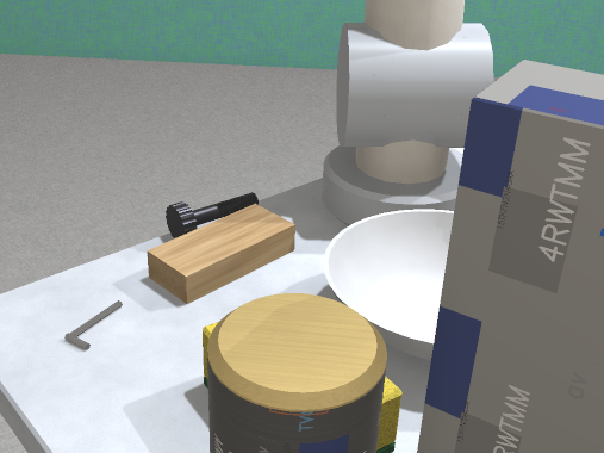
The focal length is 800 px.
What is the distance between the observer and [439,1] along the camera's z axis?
547mm

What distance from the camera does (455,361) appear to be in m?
0.334

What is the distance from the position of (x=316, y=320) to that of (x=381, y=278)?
0.235 m

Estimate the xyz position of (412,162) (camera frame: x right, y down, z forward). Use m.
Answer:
(0.080, -0.046, 0.588)

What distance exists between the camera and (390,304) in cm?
51.6

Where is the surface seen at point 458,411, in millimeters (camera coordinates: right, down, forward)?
(66, 79, 345)

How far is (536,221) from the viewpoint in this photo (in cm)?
28.8

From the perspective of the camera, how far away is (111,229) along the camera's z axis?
2232 millimetres

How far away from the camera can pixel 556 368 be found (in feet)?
1.014

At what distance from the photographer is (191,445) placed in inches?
16.05

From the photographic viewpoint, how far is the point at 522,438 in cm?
33.2

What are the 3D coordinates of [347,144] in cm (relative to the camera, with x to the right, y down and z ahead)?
(3.3, -5.9, 58.4)

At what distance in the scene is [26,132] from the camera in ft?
9.150

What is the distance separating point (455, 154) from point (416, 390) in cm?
25.0
